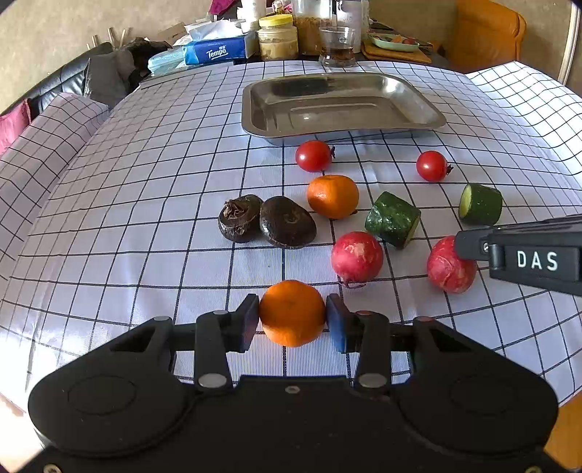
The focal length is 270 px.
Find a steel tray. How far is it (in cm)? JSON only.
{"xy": [310, 104], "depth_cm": 37.0}
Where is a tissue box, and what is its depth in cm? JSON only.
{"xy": [204, 51], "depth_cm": 50.2}
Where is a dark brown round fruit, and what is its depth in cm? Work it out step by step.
Pixel: (287, 225)
Edge pixels: (268, 199), (303, 246)
Span in the image = √((303 − 268)² + (246 − 199)²) = 59 px
Real span ≈ 4.5 cm
Depth = focal length × real span / span in the image = 270 × 4.5 / 59 = 20.6 cm
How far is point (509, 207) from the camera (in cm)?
23.3
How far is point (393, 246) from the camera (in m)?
0.21
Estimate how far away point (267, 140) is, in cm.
28.8
